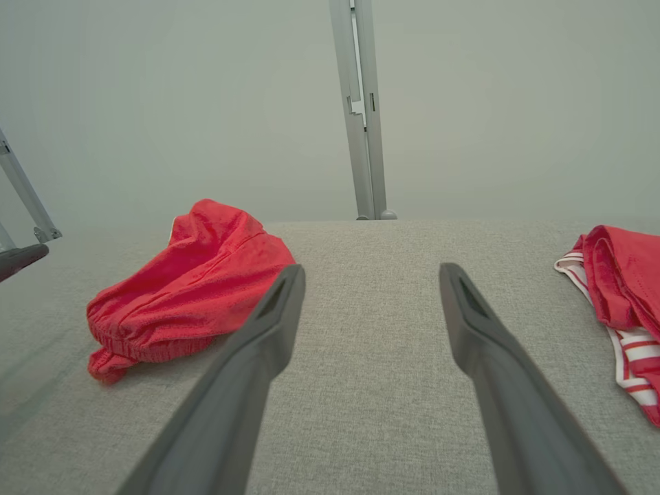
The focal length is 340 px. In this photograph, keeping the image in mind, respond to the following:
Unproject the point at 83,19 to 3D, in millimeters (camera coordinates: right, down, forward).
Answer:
(-542, -502, 757)

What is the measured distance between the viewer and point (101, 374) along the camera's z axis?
26.5 centimetres

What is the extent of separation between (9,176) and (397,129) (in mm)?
1142

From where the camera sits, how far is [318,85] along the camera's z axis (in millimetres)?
697

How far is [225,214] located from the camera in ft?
1.06

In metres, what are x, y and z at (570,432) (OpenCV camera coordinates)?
(0.042, 0.032, 0.055)

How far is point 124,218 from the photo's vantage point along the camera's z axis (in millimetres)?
1020

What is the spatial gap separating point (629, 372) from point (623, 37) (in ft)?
2.05

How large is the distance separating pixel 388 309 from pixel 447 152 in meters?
0.52

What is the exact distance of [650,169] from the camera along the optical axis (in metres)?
0.60

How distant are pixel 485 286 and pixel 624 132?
1.842 ft

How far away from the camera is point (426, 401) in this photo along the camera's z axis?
0.713ft

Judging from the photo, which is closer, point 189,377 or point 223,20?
point 189,377

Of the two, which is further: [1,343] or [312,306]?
[1,343]

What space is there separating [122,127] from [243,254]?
0.78 metres

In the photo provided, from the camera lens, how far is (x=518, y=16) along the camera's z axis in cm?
55.1

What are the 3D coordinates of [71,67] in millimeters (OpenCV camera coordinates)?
(-610, -426, 824)

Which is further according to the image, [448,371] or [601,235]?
[601,235]

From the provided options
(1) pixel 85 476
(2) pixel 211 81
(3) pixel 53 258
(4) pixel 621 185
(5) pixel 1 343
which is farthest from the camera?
(2) pixel 211 81

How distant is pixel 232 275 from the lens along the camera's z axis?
28.7 cm

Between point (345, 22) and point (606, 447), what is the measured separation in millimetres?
716

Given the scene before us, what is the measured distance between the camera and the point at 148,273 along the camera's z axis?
0.924 ft

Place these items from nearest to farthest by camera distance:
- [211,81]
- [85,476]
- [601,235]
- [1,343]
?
[85,476] → [601,235] → [1,343] → [211,81]
